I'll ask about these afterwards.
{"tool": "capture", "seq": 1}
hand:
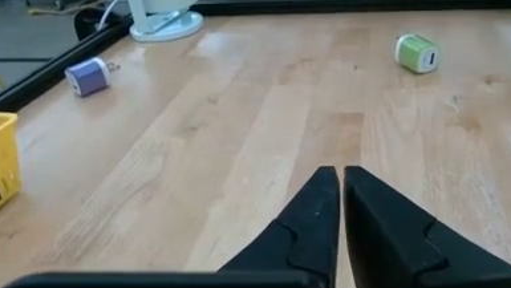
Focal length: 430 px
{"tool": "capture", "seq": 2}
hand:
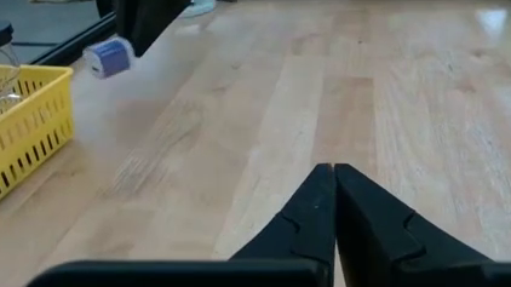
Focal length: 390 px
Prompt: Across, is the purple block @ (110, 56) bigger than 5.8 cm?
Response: No.

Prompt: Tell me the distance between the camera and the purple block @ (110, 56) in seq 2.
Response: 37.2 cm.

